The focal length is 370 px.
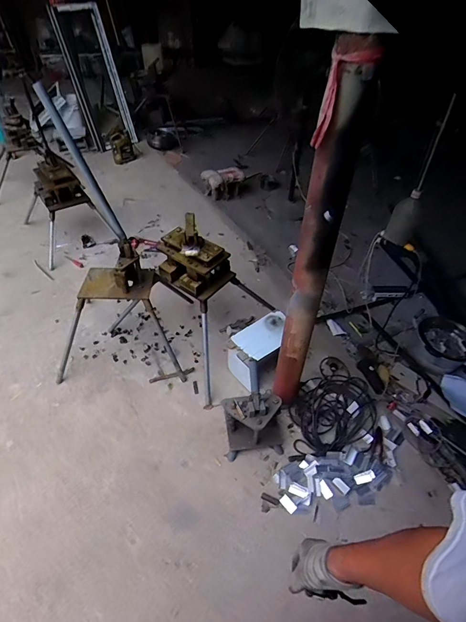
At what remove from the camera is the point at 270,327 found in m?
1.722

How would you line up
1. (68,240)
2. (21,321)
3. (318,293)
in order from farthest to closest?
(68,240) → (21,321) → (318,293)

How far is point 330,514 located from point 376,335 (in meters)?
0.989

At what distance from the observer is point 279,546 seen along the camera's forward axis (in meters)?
1.307

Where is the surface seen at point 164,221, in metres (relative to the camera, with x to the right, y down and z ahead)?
(-0.512, -0.661, 2.724)

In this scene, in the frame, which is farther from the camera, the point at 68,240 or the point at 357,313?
the point at 68,240

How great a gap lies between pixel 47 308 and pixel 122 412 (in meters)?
0.865

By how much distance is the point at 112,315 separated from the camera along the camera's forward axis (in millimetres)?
2084

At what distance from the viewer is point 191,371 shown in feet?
5.937

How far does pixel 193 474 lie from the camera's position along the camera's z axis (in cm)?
148.0

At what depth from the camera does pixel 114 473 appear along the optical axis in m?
1.473

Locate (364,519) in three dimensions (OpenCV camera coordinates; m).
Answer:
(0.496, 0.789, 1.390)

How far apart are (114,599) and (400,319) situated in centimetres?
181.6

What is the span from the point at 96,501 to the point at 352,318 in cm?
153.2

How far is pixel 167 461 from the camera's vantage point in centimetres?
150.8

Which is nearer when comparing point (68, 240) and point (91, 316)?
point (91, 316)

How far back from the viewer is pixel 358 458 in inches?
59.43

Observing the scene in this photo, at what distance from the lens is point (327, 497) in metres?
1.416

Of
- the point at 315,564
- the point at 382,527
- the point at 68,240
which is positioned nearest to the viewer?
the point at 315,564

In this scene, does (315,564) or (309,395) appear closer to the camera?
(315,564)

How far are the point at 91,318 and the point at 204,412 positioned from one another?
2.823 feet

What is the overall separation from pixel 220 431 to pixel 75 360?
83.1cm

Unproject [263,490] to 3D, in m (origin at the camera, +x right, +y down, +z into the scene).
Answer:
(0.121, 0.705, 1.440)
